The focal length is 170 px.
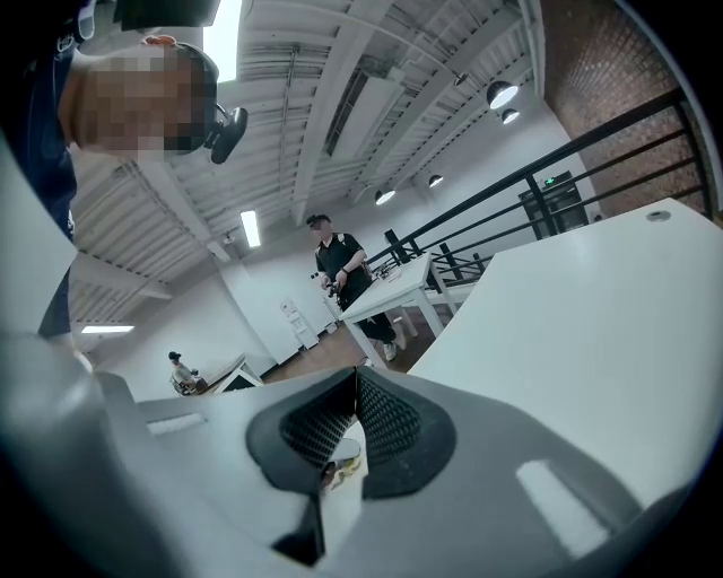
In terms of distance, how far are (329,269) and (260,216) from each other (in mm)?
2559

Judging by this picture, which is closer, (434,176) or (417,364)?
(417,364)

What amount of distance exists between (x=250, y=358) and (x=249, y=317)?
868 mm

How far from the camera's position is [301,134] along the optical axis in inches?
71.13

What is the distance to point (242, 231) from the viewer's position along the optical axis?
118.63 inches

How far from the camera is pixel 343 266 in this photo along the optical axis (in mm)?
1508

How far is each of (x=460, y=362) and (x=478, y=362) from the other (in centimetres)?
3.0

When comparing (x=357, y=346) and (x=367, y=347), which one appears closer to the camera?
(x=367, y=347)

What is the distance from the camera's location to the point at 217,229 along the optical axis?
2.426 m

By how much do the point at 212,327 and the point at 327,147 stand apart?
396.7 centimetres

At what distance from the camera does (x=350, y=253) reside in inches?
59.01

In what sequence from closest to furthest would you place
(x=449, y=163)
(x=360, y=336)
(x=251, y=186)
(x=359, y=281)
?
(x=360, y=336), (x=359, y=281), (x=251, y=186), (x=449, y=163)

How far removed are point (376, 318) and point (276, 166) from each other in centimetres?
257.5

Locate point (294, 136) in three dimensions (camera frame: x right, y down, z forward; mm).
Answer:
(-869, -1972, 1759)

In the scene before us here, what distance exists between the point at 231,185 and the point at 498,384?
299.8cm

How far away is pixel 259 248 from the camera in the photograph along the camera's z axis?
340.7 cm

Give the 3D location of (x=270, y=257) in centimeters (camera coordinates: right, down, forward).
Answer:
(-196.4, -58.5, 348.9)

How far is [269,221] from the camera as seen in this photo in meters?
3.416

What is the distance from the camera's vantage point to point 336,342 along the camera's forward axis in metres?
2.914

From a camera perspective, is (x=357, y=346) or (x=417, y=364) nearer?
(x=417, y=364)

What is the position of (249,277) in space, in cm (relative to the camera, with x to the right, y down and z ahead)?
(-232.9, -15.5, 323.0)

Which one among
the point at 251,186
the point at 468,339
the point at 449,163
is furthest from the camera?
the point at 449,163

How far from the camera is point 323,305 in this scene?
150.86 inches
